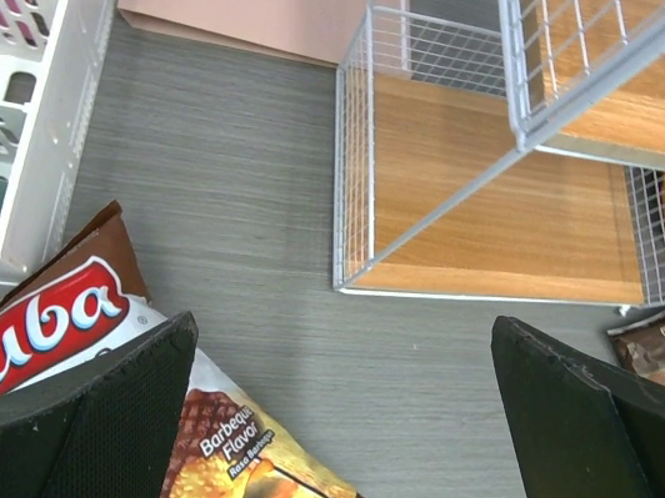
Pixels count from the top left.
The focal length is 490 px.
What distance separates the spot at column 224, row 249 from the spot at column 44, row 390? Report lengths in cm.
Approx. 27.8 centimeters
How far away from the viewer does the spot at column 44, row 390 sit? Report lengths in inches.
Approx. 3.5 inches
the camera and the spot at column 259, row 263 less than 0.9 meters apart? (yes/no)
Yes
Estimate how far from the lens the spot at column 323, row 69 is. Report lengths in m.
Approx. 0.427 meters
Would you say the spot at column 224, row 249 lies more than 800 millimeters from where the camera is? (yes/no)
No
